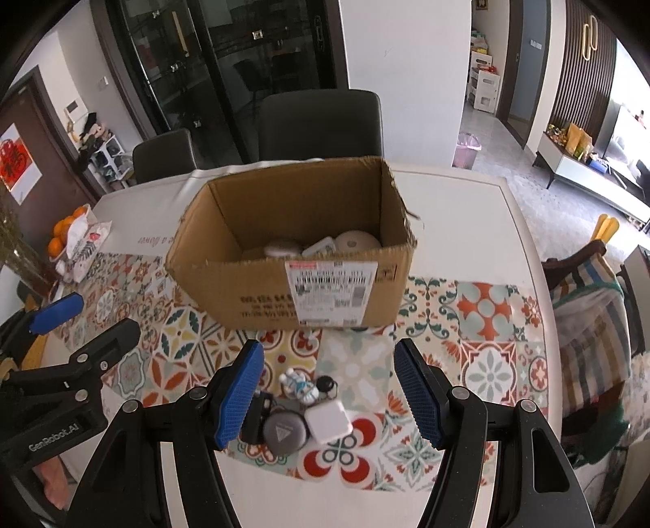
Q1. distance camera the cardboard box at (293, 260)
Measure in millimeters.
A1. 193 mm

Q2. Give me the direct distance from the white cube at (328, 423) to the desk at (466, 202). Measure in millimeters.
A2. 441 mm

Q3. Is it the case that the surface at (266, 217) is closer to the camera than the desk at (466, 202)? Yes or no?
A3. Yes

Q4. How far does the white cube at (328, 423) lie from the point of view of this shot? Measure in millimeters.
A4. 236 mm

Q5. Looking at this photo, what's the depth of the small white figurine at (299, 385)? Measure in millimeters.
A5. 265 mm

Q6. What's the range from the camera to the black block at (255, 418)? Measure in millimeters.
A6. 246 mm

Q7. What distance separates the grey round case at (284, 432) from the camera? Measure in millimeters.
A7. 235 mm

